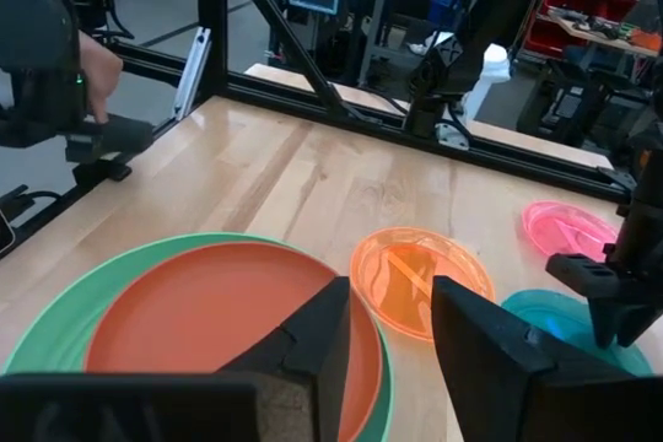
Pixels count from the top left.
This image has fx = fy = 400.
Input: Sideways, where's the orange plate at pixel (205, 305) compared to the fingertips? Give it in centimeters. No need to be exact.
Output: left by 13 centimeters
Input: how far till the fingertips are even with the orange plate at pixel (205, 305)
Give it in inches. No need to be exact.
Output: approx. 7 inches
